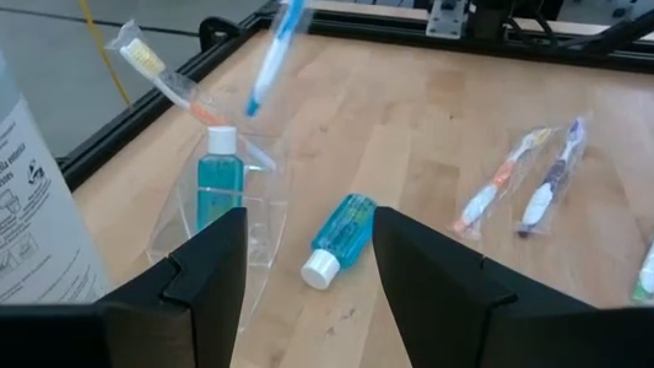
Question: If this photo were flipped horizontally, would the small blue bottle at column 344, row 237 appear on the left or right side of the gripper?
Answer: left

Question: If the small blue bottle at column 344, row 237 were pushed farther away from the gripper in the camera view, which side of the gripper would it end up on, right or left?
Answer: right

